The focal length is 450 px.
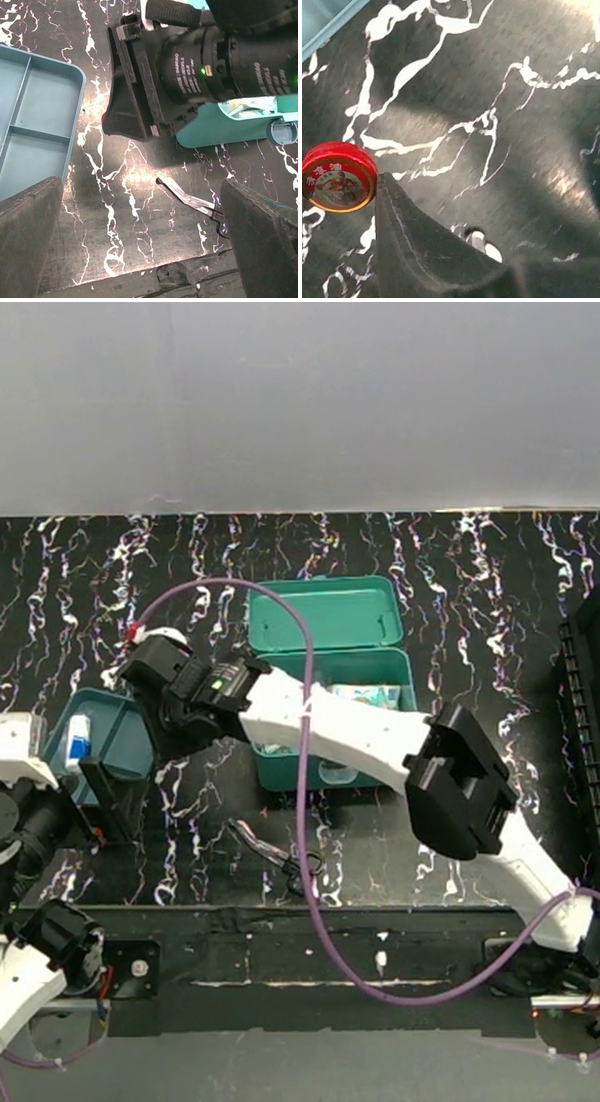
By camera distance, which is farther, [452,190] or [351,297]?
[351,297]

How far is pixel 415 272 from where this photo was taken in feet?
0.233

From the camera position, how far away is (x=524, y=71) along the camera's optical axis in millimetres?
225

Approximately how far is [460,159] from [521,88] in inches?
1.88

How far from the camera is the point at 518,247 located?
0.854 feet

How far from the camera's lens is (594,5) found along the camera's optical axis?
0.214 meters

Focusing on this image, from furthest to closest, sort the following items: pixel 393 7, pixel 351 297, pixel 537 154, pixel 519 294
pixel 351 297
pixel 537 154
pixel 393 7
pixel 519 294

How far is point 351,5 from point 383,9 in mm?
31

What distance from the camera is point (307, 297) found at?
11.09 inches

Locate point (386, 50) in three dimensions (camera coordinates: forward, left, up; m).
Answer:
(0.222, 0.033, 0.050)

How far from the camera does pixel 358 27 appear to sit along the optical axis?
21.8cm

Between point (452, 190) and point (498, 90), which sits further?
point (452, 190)

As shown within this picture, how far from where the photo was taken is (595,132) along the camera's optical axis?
0.235m

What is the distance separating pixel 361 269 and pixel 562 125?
14.2 centimetres

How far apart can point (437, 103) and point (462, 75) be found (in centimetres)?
1.9

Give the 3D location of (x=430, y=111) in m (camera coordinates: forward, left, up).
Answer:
(0.234, 0.011, 0.020)

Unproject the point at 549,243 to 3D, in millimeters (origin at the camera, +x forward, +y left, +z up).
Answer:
(258, -50, -50)

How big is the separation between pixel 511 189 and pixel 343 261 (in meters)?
0.110

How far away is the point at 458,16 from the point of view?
0.216 metres

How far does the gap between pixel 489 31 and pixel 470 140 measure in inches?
2.22

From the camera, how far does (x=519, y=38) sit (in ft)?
0.720

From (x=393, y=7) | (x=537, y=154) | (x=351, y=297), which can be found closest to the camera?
(x=393, y=7)
